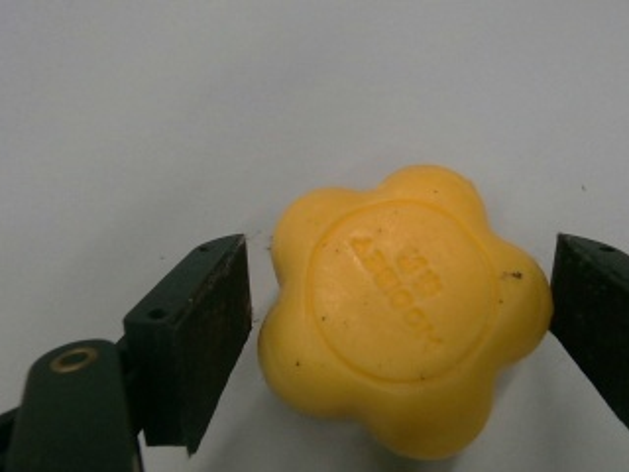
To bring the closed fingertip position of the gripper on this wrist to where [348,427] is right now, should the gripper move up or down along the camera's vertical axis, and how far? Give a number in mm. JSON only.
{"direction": "down", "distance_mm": 43}

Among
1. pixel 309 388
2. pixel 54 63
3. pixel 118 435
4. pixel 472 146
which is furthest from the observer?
pixel 54 63

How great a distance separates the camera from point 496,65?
0.487ft

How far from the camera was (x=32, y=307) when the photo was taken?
13.3 centimetres

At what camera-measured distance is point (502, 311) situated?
3.42 inches

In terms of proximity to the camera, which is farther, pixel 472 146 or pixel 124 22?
pixel 124 22

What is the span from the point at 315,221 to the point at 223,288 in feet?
0.09

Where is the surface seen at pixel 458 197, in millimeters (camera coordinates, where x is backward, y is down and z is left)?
(-97, -9, -34)

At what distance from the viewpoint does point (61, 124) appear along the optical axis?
156 mm

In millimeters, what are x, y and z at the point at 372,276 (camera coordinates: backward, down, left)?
(-89, 8, -12)

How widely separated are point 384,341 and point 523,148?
0.298ft

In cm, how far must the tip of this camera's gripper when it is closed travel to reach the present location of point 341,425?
4.5

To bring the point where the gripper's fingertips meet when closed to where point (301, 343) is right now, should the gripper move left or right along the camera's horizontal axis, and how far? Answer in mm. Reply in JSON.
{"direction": "left", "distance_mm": 23}

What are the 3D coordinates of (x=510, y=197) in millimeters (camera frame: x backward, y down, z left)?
(-131, -12, -62)

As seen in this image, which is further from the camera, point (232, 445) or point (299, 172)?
point (299, 172)

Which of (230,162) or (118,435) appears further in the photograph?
(230,162)

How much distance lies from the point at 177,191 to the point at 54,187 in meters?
0.04

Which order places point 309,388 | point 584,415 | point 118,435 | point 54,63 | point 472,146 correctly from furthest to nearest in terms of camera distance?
point 54,63
point 472,146
point 584,415
point 309,388
point 118,435

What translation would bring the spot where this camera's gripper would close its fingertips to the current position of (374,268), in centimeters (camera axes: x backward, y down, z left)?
(2.3, -0.1, 0.7)

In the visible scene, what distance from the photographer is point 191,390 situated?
7.0 centimetres

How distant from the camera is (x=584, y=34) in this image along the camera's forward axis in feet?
0.49

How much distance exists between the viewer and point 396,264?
0.09 meters

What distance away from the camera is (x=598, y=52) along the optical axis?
14.7cm

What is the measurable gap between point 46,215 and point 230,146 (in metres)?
0.06

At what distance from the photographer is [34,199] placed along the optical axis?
0.15 m

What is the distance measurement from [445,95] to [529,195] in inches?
1.80

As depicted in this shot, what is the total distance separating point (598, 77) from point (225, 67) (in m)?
0.13
